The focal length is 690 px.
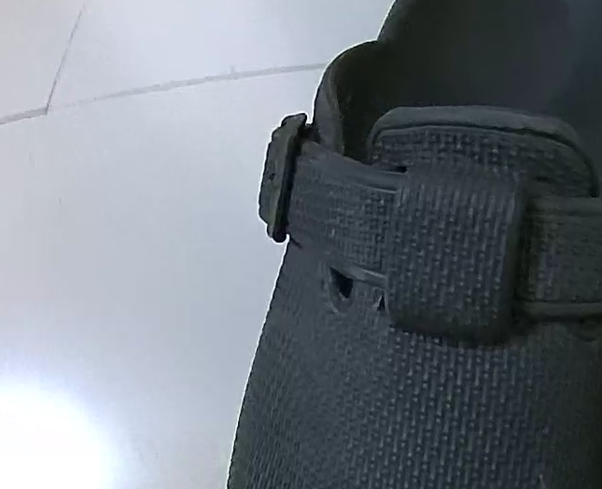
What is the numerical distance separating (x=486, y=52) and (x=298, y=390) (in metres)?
0.099

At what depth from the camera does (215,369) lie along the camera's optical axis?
22.4 centimetres

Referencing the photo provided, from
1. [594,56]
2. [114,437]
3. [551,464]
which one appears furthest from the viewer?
[114,437]

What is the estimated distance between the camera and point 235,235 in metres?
0.240

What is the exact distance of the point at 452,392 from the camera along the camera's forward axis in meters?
0.114

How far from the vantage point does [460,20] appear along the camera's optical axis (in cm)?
17.4

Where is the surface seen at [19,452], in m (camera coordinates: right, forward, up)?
(-0.110, 0.240, -0.071)

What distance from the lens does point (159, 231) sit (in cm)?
25.1

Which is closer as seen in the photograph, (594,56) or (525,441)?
(525,441)

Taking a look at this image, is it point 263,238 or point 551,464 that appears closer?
point 551,464

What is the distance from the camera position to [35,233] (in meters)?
0.272

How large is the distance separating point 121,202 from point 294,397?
0.507 ft

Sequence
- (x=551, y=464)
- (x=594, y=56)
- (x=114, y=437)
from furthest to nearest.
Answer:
(x=114, y=437)
(x=594, y=56)
(x=551, y=464)

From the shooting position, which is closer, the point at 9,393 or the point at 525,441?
the point at 525,441

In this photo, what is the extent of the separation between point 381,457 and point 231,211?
0.467 feet

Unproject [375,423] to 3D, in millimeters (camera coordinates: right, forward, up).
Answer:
(13, 118, -31)

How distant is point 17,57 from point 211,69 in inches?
4.78

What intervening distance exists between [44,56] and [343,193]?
0.808ft

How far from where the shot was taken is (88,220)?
10.41 inches

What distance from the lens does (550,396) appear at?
0.362 ft

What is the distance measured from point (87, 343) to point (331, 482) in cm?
15.1

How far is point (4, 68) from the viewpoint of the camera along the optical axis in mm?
322

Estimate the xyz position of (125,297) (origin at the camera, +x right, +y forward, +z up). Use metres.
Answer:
(-0.064, 0.246, -0.017)
